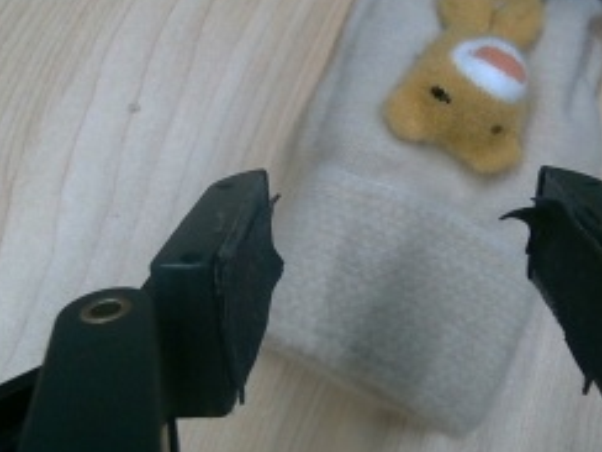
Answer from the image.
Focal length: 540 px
Input: Estimate the camera's range to the spot at (240, 25). Tell me briefly.
Output: The depth at the spot at (240, 25) is 8.4 inches.
Input: Estimate the camera's range to the spot at (595, 347). Tell me briefly.
Output: The depth at the spot at (595, 347) is 3.1 inches.
Input: Estimate the camera's range to the spot at (548, 43). Tell me briefly.
Output: The depth at the spot at (548, 43) is 7.4 inches.
Input: Estimate the camera's range to the spot at (344, 396). Tell me briefly.
Output: The depth at the spot at (344, 396) is 6.6 inches.
Input: Estimate the camera's range to the spot at (181, 213). Tell me briefly.
Output: The depth at the spot at (181, 213) is 7.3 inches.
Input: Estimate the camera's range to the spot at (561, 1). Tell me briefly.
Output: The depth at the spot at (561, 1) is 7.9 inches.
Input: What's the distance to the spot at (13, 1) from the camera position? Use a full sentence.
Output: Looking through the camera, the spot at (13, 1) is about 8.5 inches away.
